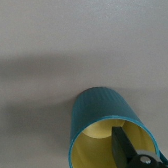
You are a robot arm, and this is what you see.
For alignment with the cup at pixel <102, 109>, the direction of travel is right.
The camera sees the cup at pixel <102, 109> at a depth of 7.5 inches.
